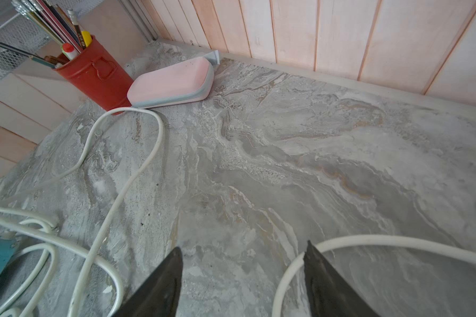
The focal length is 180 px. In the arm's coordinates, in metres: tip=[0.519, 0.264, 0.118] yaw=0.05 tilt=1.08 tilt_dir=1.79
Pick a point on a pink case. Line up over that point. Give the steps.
Pink case: at (181, 82)
Where the gripper would land: (275, 269)
Error right in the image ≈ -0.130 m
Error up in the image ≈ 0.255 m
Image right, in the arm's axes = (cos(yaw), sin(yaw)) = (cos(0.05), sin(0.05)) = (0.999, 0.050)
Image up, in the arm's axes = (-sin(yaw), cos(yaw)) = (-0.050, 0.999)
Move = error right × image right + error up × image up = -0.130 × (0.999, 0.050) + 0.255 × (-0.050, 0.999) = (-0.143, 0.248) m
New position = tip + move = (0.519, 0.264) + (-0.143, 0.248) = (0.376, 0.512) m
Length of the move = √((-0.143)² + 0.248²) = 0.286 m
Lined up already (within 0.02 m)? 0.286 ≥ 0.02, so no
